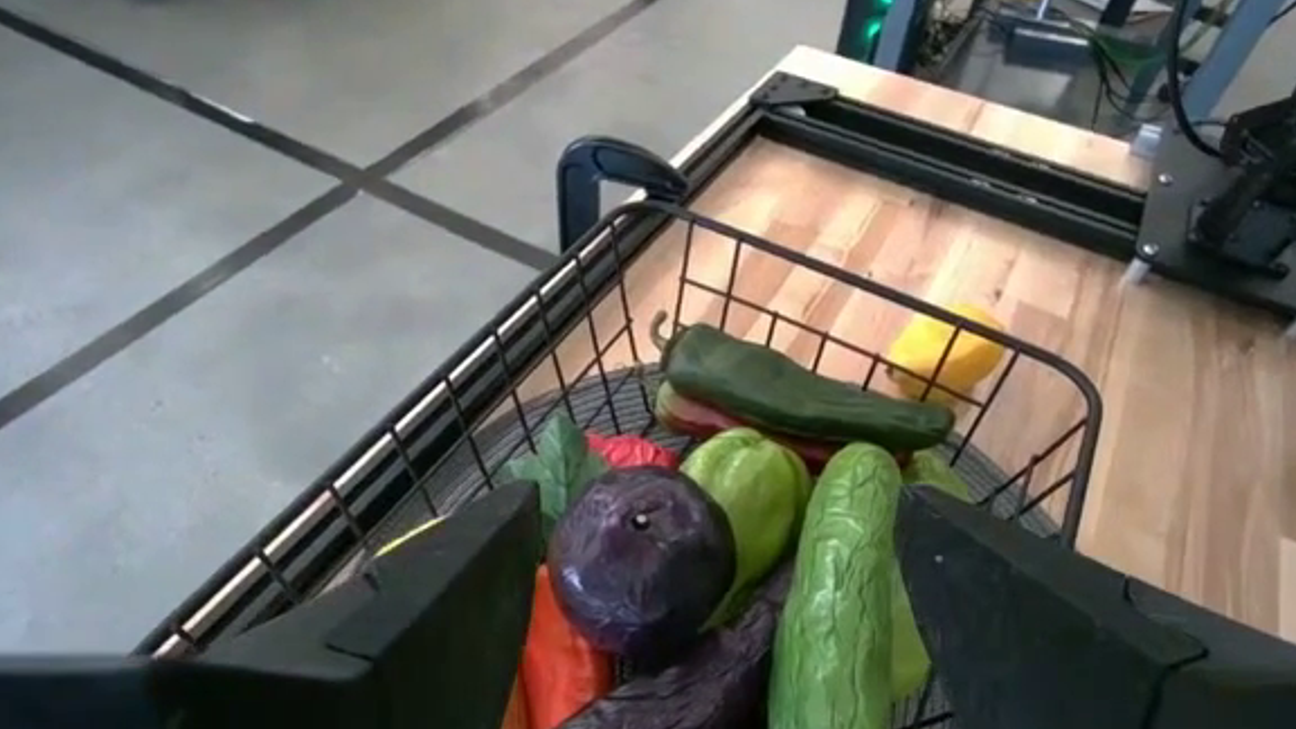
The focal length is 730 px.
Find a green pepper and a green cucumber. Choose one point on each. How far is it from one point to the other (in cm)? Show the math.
Green pepper: pixel (793, 385), depth ≈ 32.0 cm
Green cucumber: pixel (835, 599), depth ≈ 23.6 cm
Difference across the image ≈ 7.0 cm
Depth difference = 32.0 - 23.6 = 8.4 cm
Total distance = √(difference across the image² + depth difference²) = √(7.0² + 8.4²) = 10.9 cm
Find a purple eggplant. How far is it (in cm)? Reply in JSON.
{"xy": [642, 550], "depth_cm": 24.4}
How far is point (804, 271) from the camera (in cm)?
50.1
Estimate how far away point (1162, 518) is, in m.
0.39
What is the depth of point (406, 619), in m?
0.06
